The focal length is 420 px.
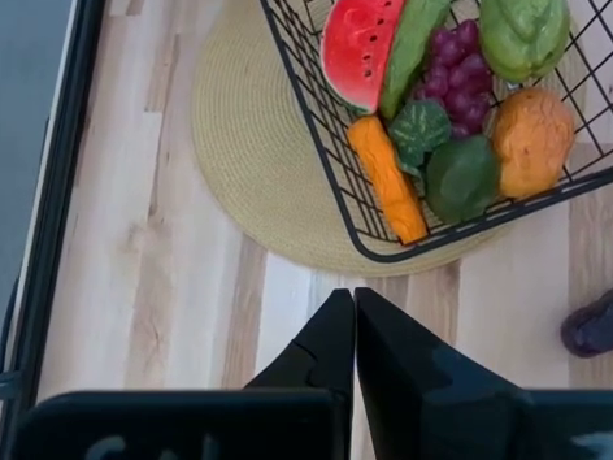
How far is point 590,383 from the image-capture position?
331 mm

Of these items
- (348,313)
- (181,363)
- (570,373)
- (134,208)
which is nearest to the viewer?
(348,313)

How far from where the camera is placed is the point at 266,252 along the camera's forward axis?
1.316 feet

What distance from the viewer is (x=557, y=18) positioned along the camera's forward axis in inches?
11.30

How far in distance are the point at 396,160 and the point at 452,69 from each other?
0.085 meters

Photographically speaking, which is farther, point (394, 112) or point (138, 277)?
point (138, 277)

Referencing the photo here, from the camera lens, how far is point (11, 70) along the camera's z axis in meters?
1.601

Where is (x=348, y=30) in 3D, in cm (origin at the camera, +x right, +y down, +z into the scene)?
(3.7, -17.4, 36.6)

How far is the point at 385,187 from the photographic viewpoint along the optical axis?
360mm

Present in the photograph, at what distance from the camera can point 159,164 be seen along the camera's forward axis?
43.9cm

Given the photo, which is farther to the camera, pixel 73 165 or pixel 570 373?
pixel 73 165

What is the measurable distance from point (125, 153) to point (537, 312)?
0.426 metres

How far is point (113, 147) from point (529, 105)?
0.401 meters

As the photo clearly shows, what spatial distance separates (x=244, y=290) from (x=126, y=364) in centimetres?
14.0

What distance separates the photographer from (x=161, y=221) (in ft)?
1.403

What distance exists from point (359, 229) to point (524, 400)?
13.97 inches

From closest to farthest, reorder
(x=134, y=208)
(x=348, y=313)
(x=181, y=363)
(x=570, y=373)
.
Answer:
(x=348, y=313) → (x=570, y=373) → (x=181, y=363) → (x=134, y=208)

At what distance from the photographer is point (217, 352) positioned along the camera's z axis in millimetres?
395

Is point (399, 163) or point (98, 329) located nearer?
point (399, 163)

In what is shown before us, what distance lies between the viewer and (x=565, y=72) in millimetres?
373

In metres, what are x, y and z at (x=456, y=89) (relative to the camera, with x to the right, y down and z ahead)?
(0.122, -0.114, 0.340)

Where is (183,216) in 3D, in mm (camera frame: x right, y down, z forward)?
(-123, -14, 424)

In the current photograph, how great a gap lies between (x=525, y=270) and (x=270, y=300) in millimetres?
225
